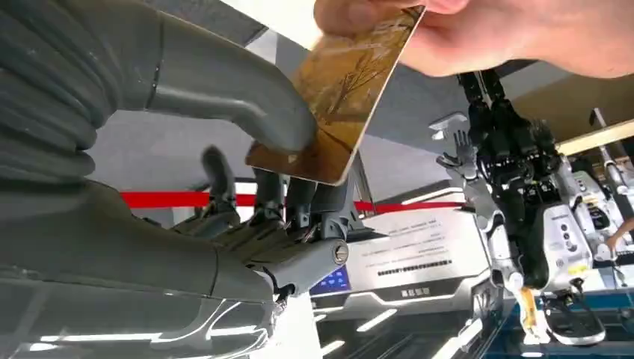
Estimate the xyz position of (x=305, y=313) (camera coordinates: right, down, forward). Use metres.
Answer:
(-0.129, 1.484, 3.637)

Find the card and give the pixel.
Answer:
(340, 97)

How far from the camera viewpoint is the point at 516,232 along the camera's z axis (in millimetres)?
1575

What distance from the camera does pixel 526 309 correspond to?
161.4cm

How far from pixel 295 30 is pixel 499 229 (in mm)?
1494

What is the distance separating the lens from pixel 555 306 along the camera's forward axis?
1.61 meters

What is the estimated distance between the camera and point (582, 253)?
1523 mm

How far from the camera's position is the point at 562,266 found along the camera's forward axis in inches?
58.92

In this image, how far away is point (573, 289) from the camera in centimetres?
156.0

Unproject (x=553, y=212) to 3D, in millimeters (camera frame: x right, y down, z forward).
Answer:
(1145, 146, 1554)

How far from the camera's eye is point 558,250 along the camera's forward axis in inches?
59.39

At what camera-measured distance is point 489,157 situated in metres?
1.71
